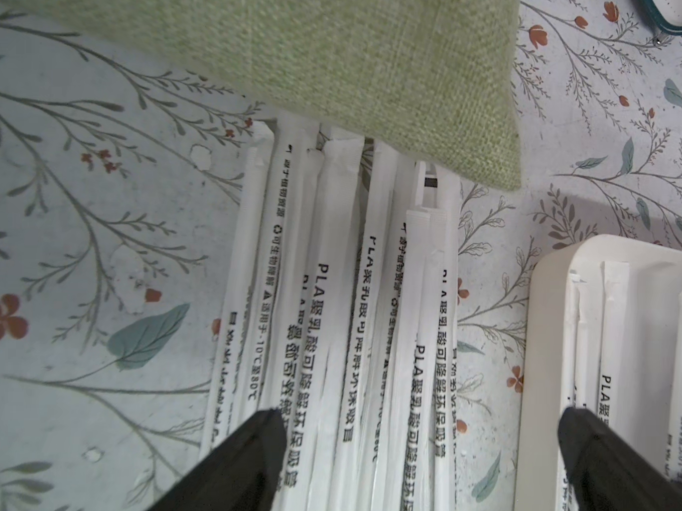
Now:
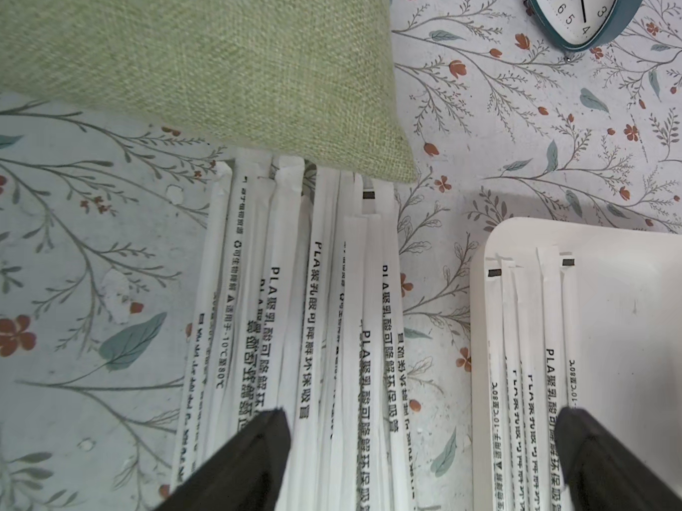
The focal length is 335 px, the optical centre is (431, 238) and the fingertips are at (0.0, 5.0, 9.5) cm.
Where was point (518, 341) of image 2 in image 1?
[579, 365]
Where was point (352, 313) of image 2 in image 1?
[407, 324]
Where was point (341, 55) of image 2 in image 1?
[475, 16]
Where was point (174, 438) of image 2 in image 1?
[198, 451]
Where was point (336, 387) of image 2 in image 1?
[382, 406]
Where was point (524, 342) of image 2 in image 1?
[583, 366]
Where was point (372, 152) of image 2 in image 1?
[482, 150]
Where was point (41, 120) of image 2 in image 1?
[27, 37]
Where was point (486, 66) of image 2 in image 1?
[569, 37]
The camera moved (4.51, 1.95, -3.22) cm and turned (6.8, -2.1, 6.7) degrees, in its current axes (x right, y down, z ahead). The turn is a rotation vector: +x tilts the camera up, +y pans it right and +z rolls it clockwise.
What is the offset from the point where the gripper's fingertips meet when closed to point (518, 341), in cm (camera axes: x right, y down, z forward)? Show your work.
In image 1: (579, 365)
Lens distortion: small
Without the rotation = (579, 365) rotated by (-6.8, 2.1, -6.7) degrees = (619, 395)
Parallax in x = 619 - 518 = 101 px
Pixels from centre = 619 - 431 = 188 px
Depth = (focal length * move right - pixels from centre * move ahead) / parallax = (335 * 4.51 - 188 * (-3.22)) / 101 = (1510.85 - (-605.36)) / 101 = 2116.21 / 101 = 21.0 cm
Right of the camera ≈ 5.5 cm
Down from the camera ≈ 6.1 cm
From the fingertips = (right, down, depth) - fingertips = (5.5, 6.1, 21.0) - (0.0, 5.0, 9.5) = (5.5, 1.1, 11.5) cm
Between the fingers? no
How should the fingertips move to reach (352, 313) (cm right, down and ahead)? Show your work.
In image 1: (407, 324)
Lens distortion: small
Without the rotation = (407, 324) rotated by (-6.8, 2.1, -6.7) degrees = (432, 369)
Parallax in x = 432 - 352 = 80 px
Pixels from centre = 432 - 431 = 1 px
Depth = (focal length * move right - pixels from centre * move ahead) / parallax = (335 * 4.51 - 1 * (-3.22)) / 80 = (1510.85 - (-3.22)) / 80 = 1514.07 / 80 = 18.9 cm
Right of the camera ≈ -4.4 cm
Down from the camera ≈ 4.0 cm
From the fingertips = (right, down, depth) - fingertips = (-4.4, 4.0, 18.9) - (0.0, 5.0, 9.5) = (-4.4, -1.0, 9.4) cm
Between the fingers? no
